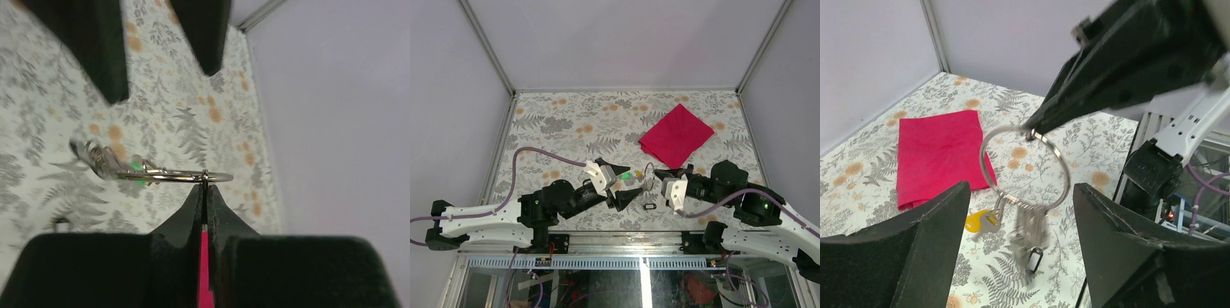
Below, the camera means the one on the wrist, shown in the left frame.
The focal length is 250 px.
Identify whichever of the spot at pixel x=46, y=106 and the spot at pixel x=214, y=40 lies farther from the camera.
spot at pixel x=46, y=106
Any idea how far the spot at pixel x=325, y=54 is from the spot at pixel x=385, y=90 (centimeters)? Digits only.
20.6
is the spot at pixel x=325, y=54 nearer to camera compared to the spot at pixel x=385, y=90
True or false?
False.
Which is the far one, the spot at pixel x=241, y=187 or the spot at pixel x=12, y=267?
spot at pixel x=241, y=187
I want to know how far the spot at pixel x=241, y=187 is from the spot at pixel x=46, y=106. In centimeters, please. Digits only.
48.6
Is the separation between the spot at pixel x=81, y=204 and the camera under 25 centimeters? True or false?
False.
